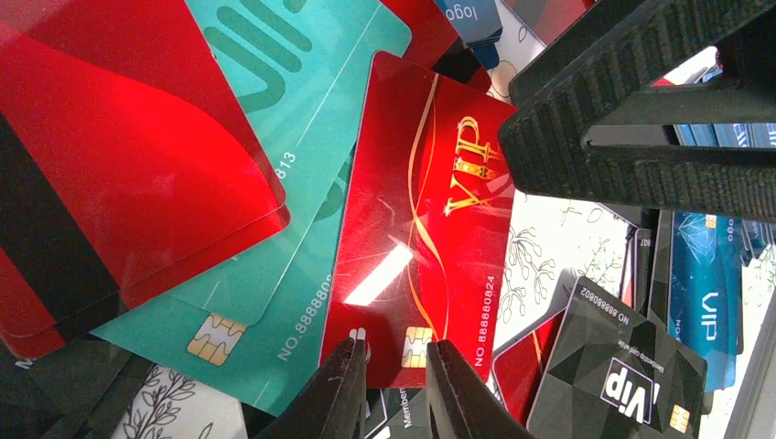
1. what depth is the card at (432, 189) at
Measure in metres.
About 0.109 m.
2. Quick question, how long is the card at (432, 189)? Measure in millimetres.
Maybe 85 mm.
